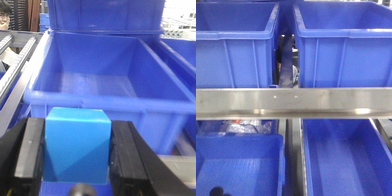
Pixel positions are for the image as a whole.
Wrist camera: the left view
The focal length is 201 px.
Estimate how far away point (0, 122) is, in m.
0.518
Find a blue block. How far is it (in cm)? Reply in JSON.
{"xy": [77, 144], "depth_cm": 10.3}
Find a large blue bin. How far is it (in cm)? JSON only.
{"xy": [109, 87], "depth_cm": 74.2}
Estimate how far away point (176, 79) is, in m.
0.479
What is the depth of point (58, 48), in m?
0.783
